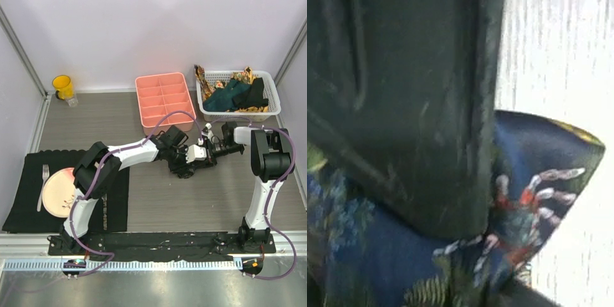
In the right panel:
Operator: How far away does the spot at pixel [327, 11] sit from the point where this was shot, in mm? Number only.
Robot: 73
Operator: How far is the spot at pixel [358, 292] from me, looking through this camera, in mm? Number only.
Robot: 93
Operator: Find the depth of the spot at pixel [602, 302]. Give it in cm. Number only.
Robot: 16
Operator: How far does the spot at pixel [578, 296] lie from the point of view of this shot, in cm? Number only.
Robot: 16
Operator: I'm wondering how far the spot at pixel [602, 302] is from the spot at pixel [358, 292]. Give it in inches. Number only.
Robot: 4
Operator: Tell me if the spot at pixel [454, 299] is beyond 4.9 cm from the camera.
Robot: yes
